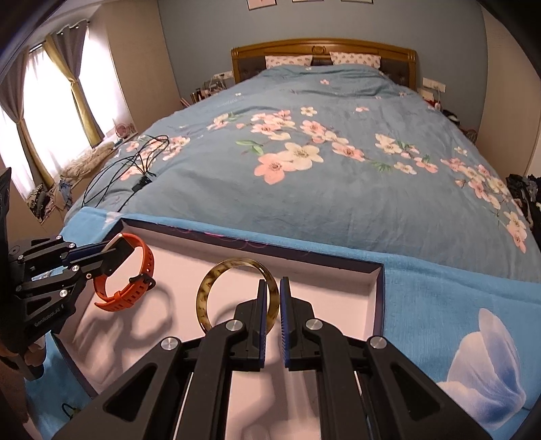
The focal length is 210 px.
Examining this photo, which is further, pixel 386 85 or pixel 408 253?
pixel 386 85

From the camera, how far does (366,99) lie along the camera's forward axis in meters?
0.85

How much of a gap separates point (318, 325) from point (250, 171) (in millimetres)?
348

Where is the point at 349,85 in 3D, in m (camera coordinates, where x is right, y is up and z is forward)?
(0.514, 0.988, 1.047)

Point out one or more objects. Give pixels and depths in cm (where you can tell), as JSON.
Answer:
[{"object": "small ring", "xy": [68, 410]}, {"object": "box", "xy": [338, 291], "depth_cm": 15.7}, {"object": "tortoiseshell bangle", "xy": [206, 288]}, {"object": "light blue blanket", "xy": [440, 298], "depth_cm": 12.8}, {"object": "watch", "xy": [145, 261], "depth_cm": 14.7}]

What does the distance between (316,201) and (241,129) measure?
0.31 m

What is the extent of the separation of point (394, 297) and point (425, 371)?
0.227 feet

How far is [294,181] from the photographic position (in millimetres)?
358

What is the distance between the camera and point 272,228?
0.34 m

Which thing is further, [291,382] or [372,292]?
[372,292]

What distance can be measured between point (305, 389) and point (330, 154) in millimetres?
423

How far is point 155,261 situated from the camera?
0.660 feet

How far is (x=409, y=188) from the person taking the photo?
0.34 m

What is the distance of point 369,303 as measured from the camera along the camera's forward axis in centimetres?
14.3

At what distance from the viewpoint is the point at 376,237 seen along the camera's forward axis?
28.9cm

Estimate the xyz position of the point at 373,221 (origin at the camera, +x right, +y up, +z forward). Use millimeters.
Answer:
(158, 20, 296)

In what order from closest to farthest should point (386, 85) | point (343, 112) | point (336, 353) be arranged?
point (336, 353) < point (343, 112) < point (386, 85)

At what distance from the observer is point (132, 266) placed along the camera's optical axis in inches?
7.93
